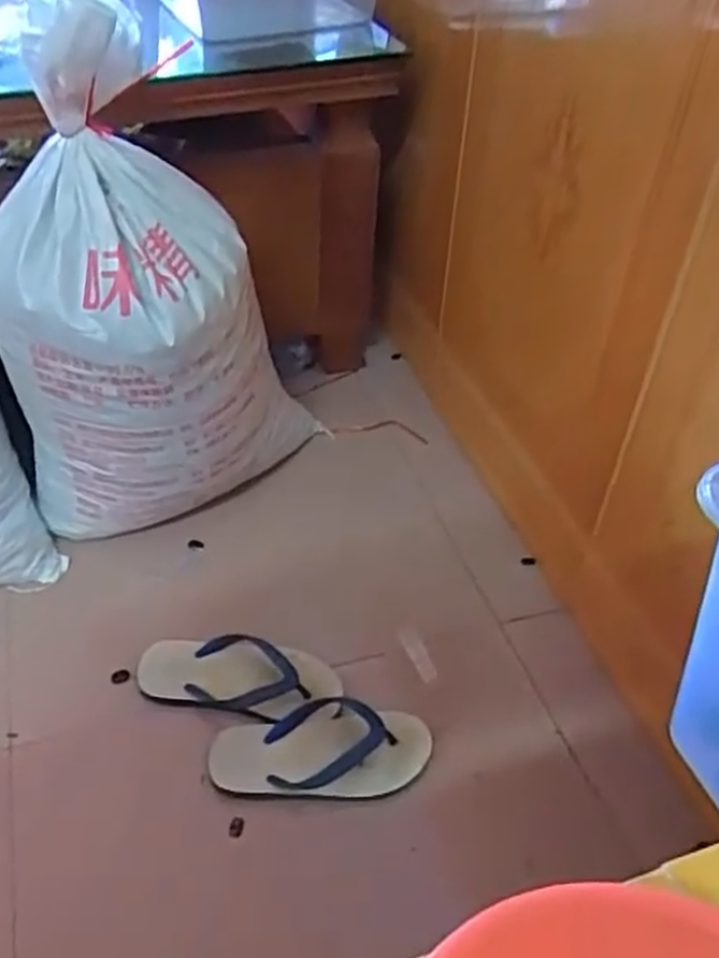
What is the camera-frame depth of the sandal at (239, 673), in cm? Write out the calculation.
Edges: (140, 656), (343, 693)
Physical size parallel to the image plane ≈ 24.3 cm
Size in the image = √((343 - 140)² + (693 - 656)²) = 206 px
Focal length ≈ 810 px
Depth = focal length · physical size / size in the image = 810 · 24.3 / 206 = 95.5 cm
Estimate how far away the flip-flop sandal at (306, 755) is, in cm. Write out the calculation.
Edges: (210, 748), (433, 748)
Physical size parallel to the image plane ≈ 24.5 cm
Size in the image = 433 - 210 = 223 px
Depth = focal length · physical size / size in the image = 810 · 24.5 / 223 = 89.0 cm
